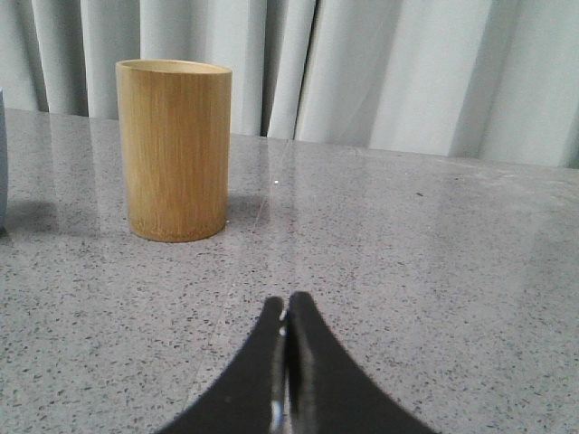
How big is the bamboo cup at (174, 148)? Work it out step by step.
True span: about 14.7 cm
Edges: (174, 60), (174, 241)
Apparent span = 241 - 60 = 181 px
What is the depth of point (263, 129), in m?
0.704
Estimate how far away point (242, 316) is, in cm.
26.9
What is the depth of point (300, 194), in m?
0.469
